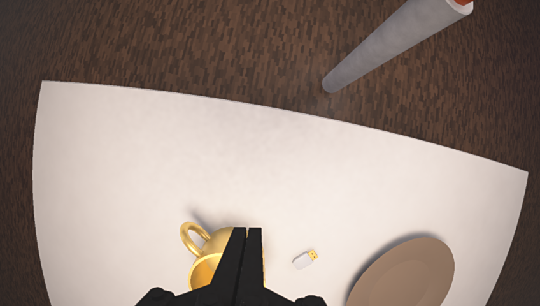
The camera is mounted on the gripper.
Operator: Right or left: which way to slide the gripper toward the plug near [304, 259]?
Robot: right
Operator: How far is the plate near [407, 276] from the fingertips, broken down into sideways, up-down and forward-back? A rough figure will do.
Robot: 23 cm to the right, 19 cm down, 18 cm forward
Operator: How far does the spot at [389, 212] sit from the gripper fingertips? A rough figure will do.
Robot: approximately 28 cm
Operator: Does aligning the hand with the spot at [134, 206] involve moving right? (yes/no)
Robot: no
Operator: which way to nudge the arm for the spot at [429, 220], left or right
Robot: right
